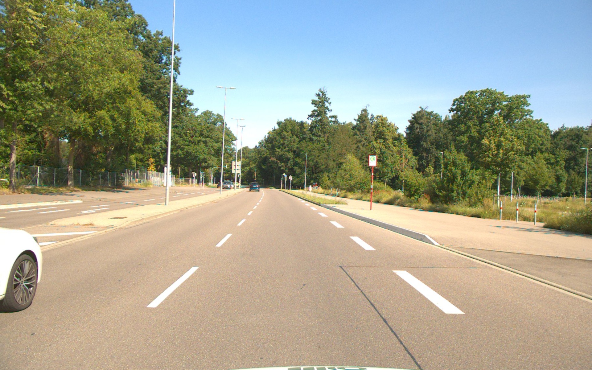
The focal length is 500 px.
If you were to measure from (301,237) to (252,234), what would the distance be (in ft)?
5.25

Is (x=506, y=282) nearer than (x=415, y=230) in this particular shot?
Yes

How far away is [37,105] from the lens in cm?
3260

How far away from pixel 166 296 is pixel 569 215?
60.2 ft

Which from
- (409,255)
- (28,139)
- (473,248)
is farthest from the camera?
(28,139)

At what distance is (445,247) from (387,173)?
48.2 meters

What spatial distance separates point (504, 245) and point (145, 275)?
926 cm

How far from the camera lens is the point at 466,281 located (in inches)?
332

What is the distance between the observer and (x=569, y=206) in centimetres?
2008

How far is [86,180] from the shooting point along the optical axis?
6016 cm

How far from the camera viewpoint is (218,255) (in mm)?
10666

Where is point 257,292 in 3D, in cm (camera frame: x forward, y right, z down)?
(717, -62, 151)

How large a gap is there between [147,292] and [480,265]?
21.4 feet

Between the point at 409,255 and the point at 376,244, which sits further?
the point at 376,244

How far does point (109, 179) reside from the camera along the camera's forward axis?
70.8 meters

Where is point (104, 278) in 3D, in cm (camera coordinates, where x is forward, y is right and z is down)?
(789, -312, 147)

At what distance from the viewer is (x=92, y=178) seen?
62.0m

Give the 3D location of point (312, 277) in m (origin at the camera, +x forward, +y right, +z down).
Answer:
(8.30, 0.19, 1.52)

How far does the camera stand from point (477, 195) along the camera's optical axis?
34275 mm

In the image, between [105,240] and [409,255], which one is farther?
[105,240]

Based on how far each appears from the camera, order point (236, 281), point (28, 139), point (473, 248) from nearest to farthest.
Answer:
1. point (236, 281)
2. point (473, 248)
3. point (28, 139)

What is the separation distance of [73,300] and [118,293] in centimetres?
60

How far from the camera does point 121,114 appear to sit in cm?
4998
